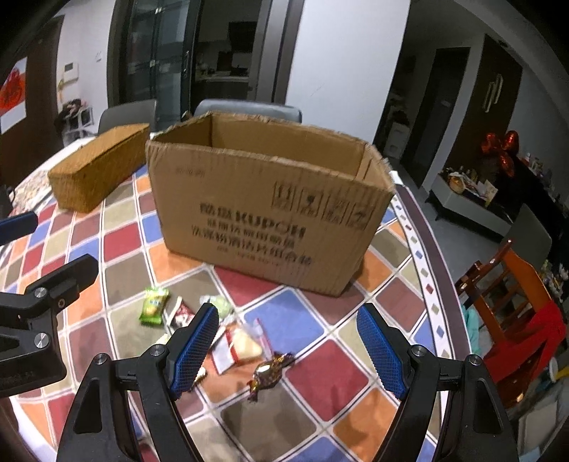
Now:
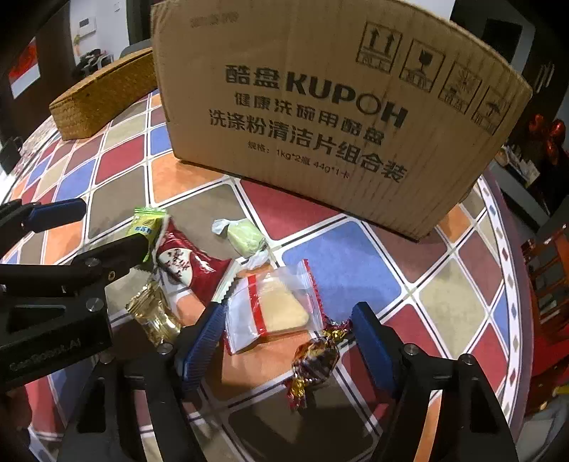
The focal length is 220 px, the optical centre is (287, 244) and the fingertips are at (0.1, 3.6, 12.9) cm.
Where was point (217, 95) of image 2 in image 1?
[196, 218]
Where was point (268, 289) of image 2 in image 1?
[237, 335]
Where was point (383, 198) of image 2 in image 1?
[303, 275]
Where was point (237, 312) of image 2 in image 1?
[220, 349]
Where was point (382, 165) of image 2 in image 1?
[297, 257]
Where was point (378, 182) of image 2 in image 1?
[297, 267]
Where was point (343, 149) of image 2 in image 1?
[273, 251]
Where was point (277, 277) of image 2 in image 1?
[241, 328]
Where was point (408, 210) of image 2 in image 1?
[320, 281]
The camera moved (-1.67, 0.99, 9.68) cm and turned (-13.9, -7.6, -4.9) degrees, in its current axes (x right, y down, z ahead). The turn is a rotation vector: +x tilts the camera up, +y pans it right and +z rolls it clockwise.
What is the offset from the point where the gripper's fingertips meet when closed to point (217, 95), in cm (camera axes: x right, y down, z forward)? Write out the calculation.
Match in image 1: (196, 218)
Lens distortion: too large to triangulate
Estimated depth ≈ 11.1 cm
Right of the camera ≈ -4.5 cm
Down from the camera ≈ -9.5 cm
From the fingertips = (right, down, depth) − fingertips = (-4.5, -9.5, 11.1) − (0.1, 3.6, 12.9) = (-4.6, -13.1, -1.8) cm
If I closed now, would that point be between the fingertips? no
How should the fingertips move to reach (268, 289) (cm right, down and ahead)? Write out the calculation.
Match in image 1: (237, 335)
Lens distortion: too large to triangulate
Estimated depth ≈ 12.1 cm
Right of the camera = (x − centre x) × depth ÷ focal length = (268 − 287) × 12.1 ÷ 220 = -1.0 cm
Down from the camera = (y − centre y) × depth ÷ focal length = (289 − 244) × 12.1 ÷ 220 = 2.5 cm
From the fingertips = (right, down, depth) − fingertips = (-1.0, 2.5, 12.1) − (0.1, 3.6, 12.9) = (-1.1, -1.1, -0.8) cm
If I closed now, would that point be between the fingertips? maybe
